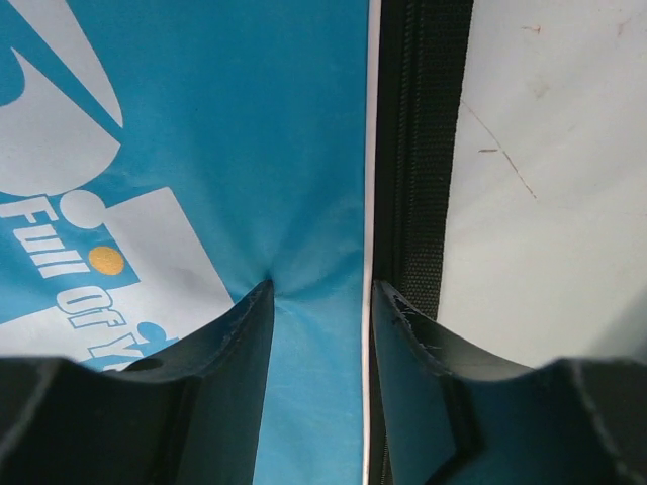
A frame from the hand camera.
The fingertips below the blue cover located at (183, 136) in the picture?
Yes

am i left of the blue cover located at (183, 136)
No

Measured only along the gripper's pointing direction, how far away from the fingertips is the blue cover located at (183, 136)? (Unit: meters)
0.020 m

